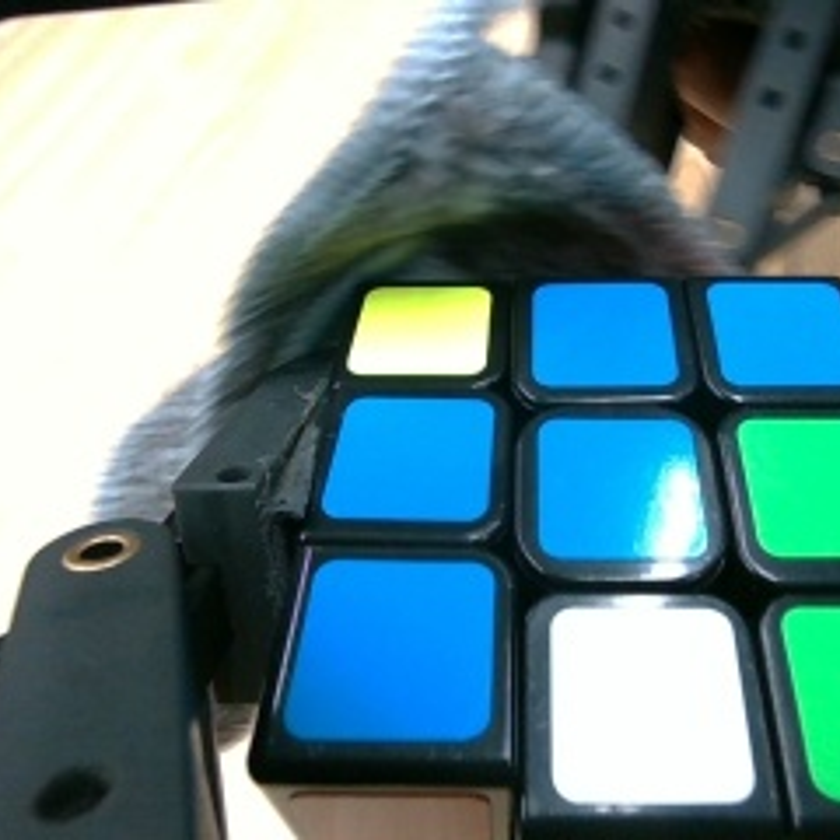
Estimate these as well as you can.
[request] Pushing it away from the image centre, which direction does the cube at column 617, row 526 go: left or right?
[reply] right
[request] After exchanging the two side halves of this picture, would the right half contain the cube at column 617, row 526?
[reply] no
